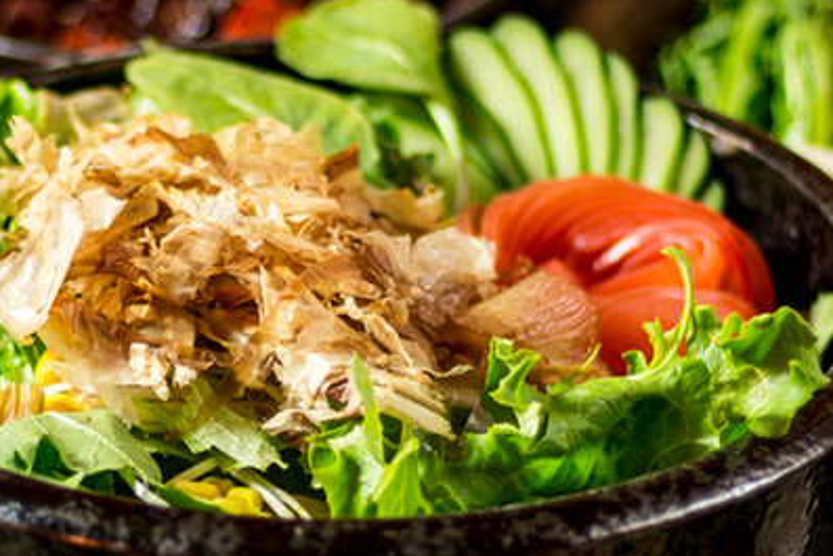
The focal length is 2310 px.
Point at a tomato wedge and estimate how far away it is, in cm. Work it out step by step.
Pixel: (624, 250)
Endpoints: (464, 212), (771, 292)
Size in the image = √((771 − 464)² + (292 − 212)²) = 317 px
Physical size ≈ 5.9 cm
Distance = focal length × physical size ÷ size in the image = 2310 × 5.9 ÷ 317 = 43.0 cm
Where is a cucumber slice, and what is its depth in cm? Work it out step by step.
Pixel: (502, 99)
Endpoints: (460, 30), (548, 177)
Size in the image = √((548 − 460)² + (177 − 30)²) = 171 px
Physical size ≈ 3.6 cm
Distance = focal length × physical size ÷ size in the image = 2310 × 3.6 ÷ 171 = 48.6 cm
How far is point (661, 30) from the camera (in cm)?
56.2
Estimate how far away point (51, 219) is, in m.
0.393
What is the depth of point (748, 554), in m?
0.365
